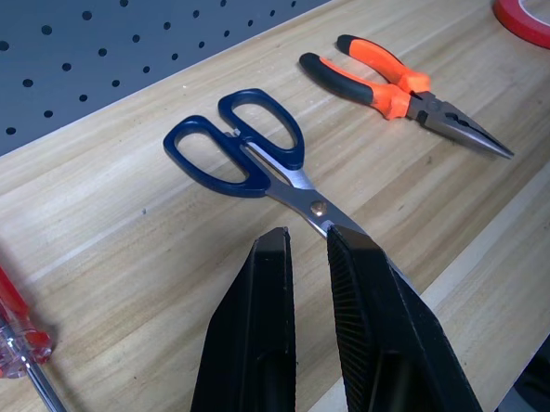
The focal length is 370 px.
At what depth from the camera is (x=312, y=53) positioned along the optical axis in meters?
0.28

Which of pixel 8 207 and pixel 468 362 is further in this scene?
pixel 8 207

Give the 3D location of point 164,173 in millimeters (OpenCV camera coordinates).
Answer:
(-69, -21, 230)

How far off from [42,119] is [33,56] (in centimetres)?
4.1

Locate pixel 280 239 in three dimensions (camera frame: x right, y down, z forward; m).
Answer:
(0.001, 0.008, 0.089)

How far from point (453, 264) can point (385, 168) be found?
0.07 metres

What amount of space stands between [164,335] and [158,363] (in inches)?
0.50

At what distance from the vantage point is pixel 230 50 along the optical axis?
0.977 feet

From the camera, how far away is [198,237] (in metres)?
0.20

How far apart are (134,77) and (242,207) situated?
13.0cm

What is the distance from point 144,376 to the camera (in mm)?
163

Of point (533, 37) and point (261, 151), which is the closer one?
point (261, 151)

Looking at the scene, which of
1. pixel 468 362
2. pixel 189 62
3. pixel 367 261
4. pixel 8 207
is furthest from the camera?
pixel 189 62

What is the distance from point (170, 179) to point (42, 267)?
0.277 feet

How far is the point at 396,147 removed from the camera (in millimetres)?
244

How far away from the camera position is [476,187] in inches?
8.85

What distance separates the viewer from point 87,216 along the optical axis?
0.21m

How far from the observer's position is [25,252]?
0.648 ft

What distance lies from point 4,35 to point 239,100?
13.7 centimetres

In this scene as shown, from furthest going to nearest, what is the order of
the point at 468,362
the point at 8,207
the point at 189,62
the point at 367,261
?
the point at 189,62 > the point at 8,207 > the point at 468,362 > the point at 367,261

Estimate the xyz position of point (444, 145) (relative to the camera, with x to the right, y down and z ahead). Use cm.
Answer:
(11.3, -4.1, 24.5)

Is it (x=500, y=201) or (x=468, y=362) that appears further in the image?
(x=500, y=201)

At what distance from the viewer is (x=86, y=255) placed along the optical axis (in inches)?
7.78
